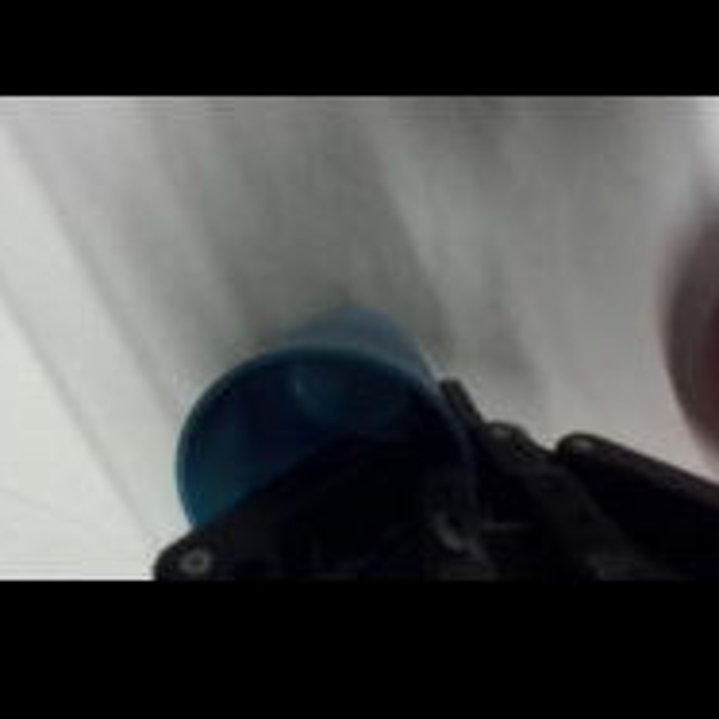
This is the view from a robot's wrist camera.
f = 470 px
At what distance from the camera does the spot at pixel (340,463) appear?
Approximately 108 millimetres
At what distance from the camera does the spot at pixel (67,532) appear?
Approximately 206 millimetres
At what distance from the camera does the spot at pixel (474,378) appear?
Approximately 195 millimetres
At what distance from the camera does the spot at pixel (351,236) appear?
Approximately 181 millimetres
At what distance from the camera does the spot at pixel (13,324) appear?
Approximately 186 millimetres
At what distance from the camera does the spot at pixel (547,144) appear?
Approximately 176 millimetres
